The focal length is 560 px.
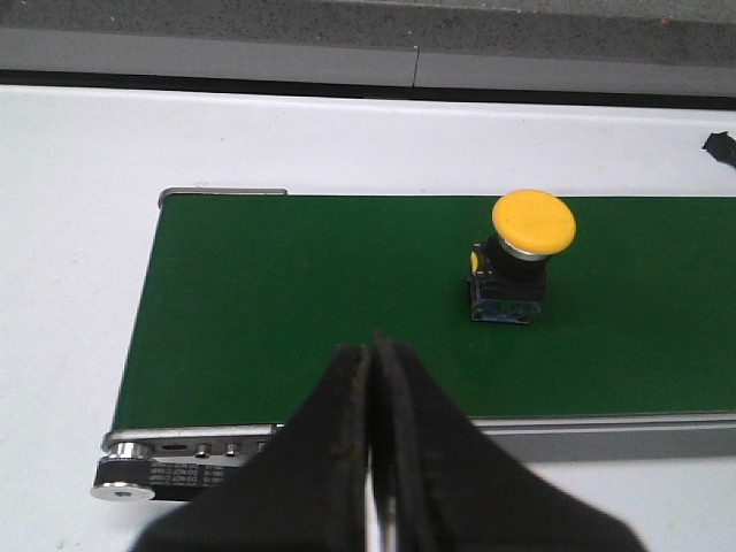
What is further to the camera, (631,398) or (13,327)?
(13,327)

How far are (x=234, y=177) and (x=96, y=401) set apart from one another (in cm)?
19.8

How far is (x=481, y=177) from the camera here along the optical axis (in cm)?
47.8

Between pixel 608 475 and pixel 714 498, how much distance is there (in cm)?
6.0

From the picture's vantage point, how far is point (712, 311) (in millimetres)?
325

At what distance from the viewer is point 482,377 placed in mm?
290

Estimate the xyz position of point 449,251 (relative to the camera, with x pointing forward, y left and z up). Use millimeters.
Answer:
(339, -48, 0)

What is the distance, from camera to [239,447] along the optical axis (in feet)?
0.88

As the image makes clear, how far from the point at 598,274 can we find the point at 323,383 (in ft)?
0.91

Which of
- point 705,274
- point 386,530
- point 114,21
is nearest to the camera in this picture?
point 386,530

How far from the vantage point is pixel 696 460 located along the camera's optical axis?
34.0 cm

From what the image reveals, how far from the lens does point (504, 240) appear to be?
10.65 inches

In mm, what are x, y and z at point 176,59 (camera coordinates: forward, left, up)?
(499, 169, 168)

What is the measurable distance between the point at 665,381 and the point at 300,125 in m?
0.35

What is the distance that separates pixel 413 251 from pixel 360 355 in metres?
0.23

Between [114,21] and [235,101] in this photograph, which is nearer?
[114,21]

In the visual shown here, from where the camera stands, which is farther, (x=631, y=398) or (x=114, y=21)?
(x=114, y=21)

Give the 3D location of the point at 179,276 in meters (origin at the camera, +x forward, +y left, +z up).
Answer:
(0.316, 0.106, -0.015)

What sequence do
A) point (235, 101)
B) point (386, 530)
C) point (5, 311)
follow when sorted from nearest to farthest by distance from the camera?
point (386, 530)
point (5, 311)
point (235, 101)

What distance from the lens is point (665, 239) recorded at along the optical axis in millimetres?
357

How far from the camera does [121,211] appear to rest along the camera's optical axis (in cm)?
42.7

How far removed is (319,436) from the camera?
0.08 m

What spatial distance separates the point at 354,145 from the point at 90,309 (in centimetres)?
24.5
